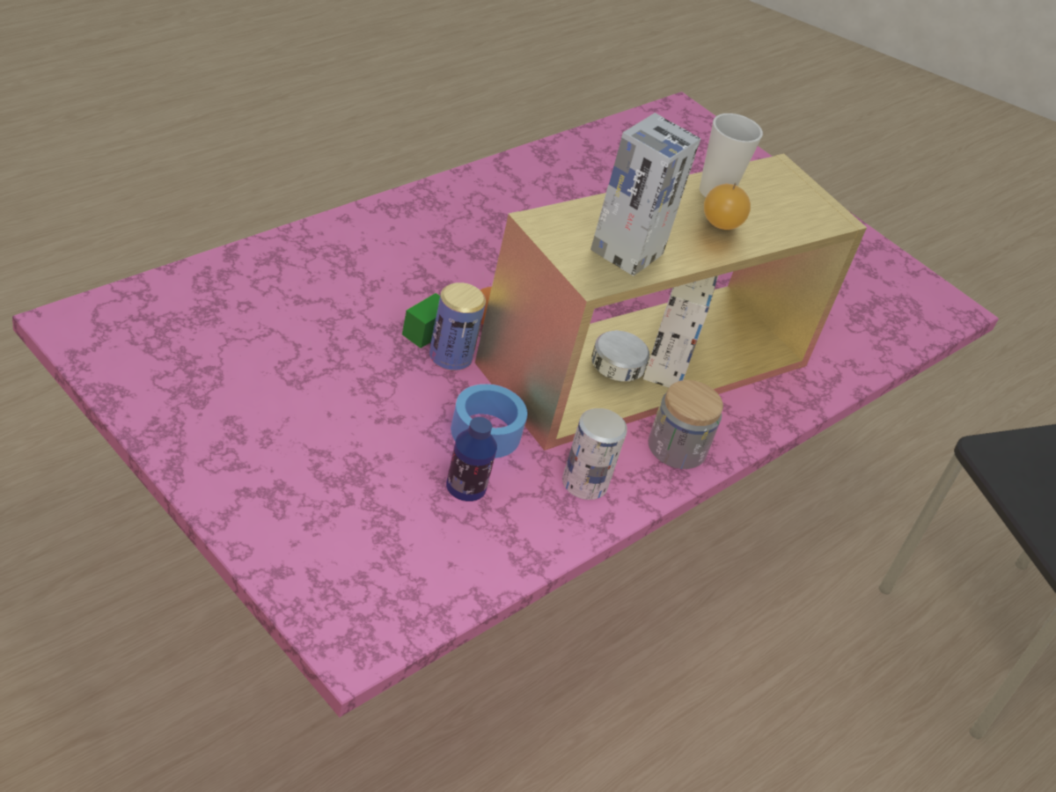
From this vantage point, how far off is the box at (679, 332)? Report lengths in metres. 2.10 m
Compute the depth of the block at (421, 321) in camera coordinates. Report lengths in metres. 2.12 m
What's the camera depth reading for pixel (475, 340)? Report lengths in metres. 2.11 m
Are the camera and the bottle at (472, 461) separated by more than 0.8 m? yes
I'd like to know the distance between the box at (679, 332) and the block at (421, 321). Report lengths in metres. 0.38 m
Distance between the bottle at (472, 461) and pixel (884, 18) please
Report lengths in metres. 3.67 m
For this image, determine the depth of pixel (610, 104). Report lengths in metres. 4.47 m
How far is pixel (656, 272) from me, looking through this camera? Report lengths in metres. 1.93 m
